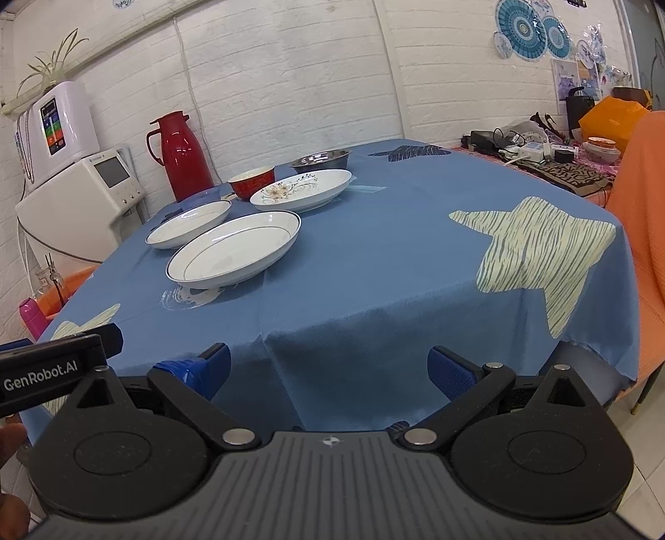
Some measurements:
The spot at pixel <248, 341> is 0.0 centimeters above the tabletop.
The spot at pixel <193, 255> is 1.5 centimeters above the tabletop.
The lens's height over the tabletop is 15.6 centimeters.
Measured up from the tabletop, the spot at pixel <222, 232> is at 2.2 centimeters.
